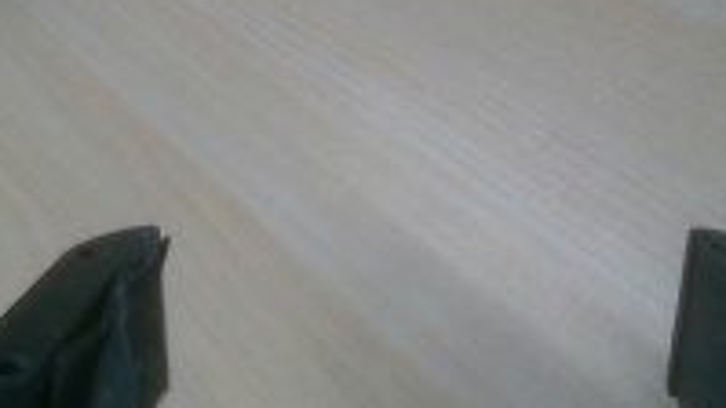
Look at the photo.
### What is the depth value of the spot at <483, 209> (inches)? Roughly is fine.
Approx. 6 in.

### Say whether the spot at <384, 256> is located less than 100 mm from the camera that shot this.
No.

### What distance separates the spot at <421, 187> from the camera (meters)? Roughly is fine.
Approx. 0.15 m.

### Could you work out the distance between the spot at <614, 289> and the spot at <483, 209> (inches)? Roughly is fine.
Approx. 1 in.

